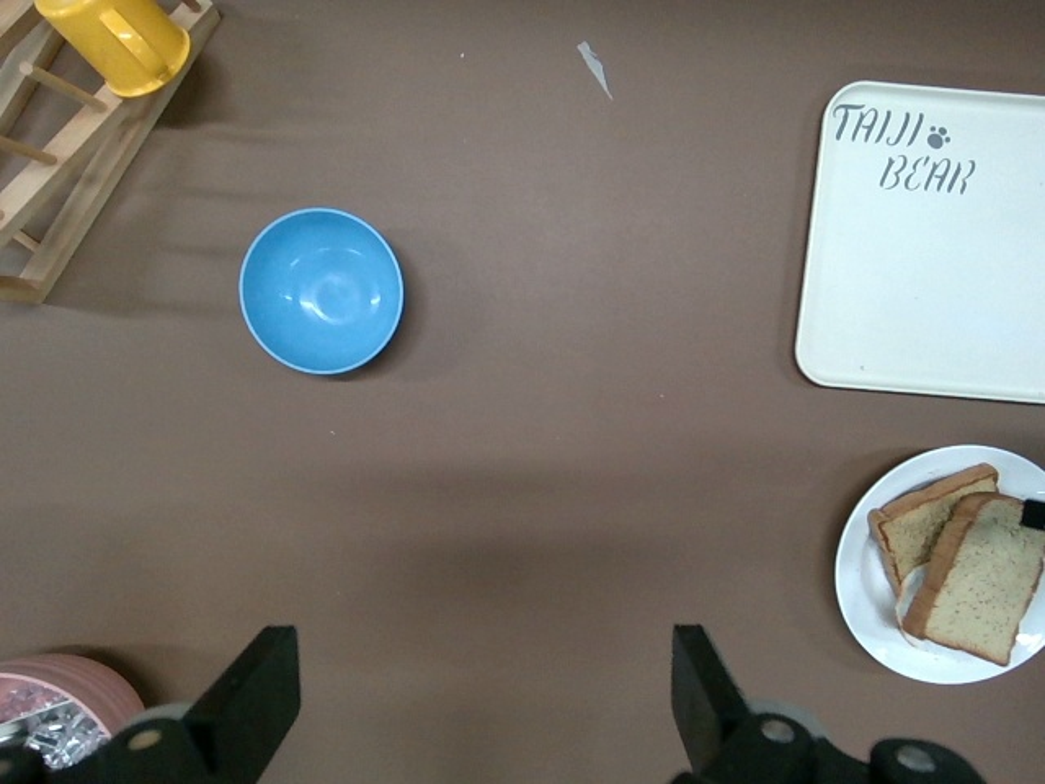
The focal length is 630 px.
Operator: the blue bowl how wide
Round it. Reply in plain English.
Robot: The physical width of the blue bowl comes out to 13 centimeters.
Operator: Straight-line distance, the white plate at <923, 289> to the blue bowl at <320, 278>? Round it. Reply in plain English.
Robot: The blue bowl at <320, 278> lies at a distance from the white plate at <923, 289> of about 54 centimeters.
